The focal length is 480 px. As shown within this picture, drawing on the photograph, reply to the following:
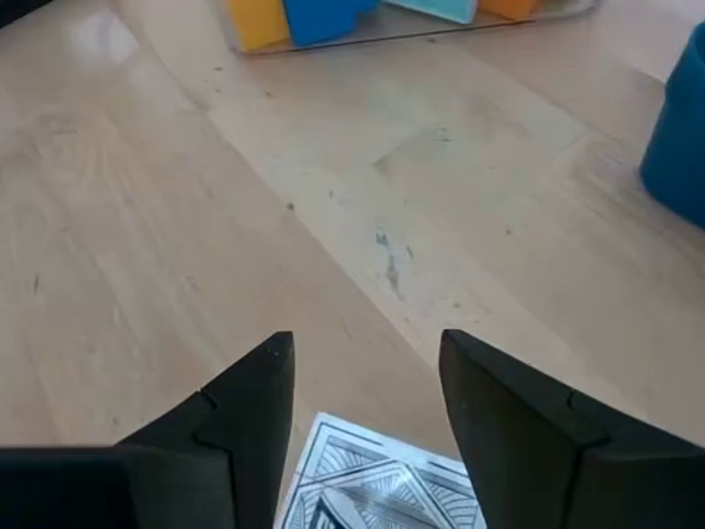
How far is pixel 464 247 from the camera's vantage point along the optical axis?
0.695 feet

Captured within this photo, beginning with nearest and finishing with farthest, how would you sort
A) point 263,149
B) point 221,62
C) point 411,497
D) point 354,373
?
point 411,497, point 354,373, point 263,149, point 221,62

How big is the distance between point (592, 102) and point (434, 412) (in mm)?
176

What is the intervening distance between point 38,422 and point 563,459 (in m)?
0.209

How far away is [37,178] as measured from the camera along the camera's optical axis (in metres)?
0.258

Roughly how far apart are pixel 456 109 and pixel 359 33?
8.6 cm

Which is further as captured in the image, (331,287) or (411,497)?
(331,287)

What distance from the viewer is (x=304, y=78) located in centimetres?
27.6

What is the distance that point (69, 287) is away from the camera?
22.1 cm

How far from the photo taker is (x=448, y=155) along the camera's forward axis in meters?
0.238

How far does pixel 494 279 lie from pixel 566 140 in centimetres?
8.6

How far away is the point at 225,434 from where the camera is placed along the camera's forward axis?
0.195 feet

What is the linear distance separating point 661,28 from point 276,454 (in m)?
0.301

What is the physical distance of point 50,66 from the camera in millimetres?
308

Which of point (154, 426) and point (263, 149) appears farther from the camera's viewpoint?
point (263, 149)

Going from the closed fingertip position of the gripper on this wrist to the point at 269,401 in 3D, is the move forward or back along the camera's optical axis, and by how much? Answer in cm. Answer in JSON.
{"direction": "back", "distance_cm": 3.4}

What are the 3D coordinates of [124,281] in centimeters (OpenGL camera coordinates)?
(-11.0, -0.8, -22.0)

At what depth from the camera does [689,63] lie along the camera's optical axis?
167 millimetres

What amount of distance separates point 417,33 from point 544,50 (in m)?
0.072

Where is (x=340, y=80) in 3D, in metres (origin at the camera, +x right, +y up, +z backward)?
(-0.008, 0.106, -0.272)

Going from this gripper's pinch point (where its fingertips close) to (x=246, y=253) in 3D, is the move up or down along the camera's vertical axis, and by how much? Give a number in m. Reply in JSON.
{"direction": "up", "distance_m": 0.024}

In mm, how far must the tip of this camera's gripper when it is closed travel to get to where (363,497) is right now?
86

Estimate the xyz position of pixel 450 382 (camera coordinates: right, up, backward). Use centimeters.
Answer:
(2.0, -2.4, -9.8)

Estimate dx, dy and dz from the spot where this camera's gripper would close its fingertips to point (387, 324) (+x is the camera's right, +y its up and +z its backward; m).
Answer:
(0.011, -0.006, -0.088)

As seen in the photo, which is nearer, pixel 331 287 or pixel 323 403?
pixel 323 403

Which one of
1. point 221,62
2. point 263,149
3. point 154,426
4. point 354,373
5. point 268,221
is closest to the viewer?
point 154,426

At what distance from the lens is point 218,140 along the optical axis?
10.18 inches
